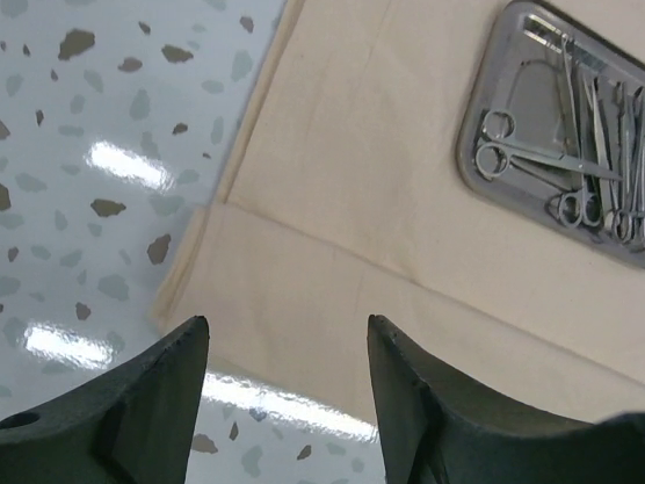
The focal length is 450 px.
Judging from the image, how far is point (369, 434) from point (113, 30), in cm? 32.3 centimeters
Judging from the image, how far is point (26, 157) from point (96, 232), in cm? 5.9 centimeters
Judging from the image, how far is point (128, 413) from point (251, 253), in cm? 22.6 centimeters
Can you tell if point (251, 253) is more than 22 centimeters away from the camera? yes
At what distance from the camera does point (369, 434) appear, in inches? 13.0 inches
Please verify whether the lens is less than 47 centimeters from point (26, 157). yes
